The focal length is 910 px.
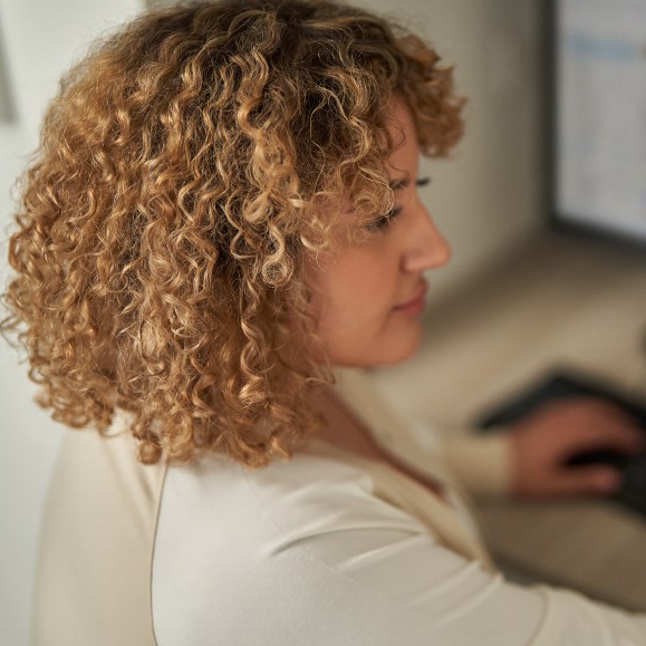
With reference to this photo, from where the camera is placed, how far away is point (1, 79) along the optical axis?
909 mm

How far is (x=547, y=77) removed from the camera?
4.02 feet

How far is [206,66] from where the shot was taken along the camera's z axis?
2.07 feet

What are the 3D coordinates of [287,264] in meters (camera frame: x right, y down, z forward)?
(-0.02, -0.04, 0.62)

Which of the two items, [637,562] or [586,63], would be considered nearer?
[637,562]

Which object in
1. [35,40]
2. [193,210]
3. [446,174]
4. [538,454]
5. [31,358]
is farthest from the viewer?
[446,174]

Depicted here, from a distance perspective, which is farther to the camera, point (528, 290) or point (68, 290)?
point (528, 290)

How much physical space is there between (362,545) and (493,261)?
867mm

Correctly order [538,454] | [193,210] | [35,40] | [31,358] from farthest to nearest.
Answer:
[538,454] > [35,40] > [31,358] > [193,210]

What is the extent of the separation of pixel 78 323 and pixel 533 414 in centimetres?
66

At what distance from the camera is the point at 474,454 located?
3.55 ft

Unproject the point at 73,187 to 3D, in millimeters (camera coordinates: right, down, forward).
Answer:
(-183, -99, 661)

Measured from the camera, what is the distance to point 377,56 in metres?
0.68

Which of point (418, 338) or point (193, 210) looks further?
point (418, 338)

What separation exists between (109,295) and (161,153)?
0.11m

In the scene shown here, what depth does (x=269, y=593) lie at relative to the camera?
631mm

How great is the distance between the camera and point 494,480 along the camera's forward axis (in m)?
1.06

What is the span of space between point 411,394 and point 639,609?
435mm

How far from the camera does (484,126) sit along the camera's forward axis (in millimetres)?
1335

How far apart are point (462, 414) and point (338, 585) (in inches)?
22.3

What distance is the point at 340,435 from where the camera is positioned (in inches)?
36.1

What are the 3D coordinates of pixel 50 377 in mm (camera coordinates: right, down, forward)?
(-219, 44, 727)

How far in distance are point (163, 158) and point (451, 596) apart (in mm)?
376
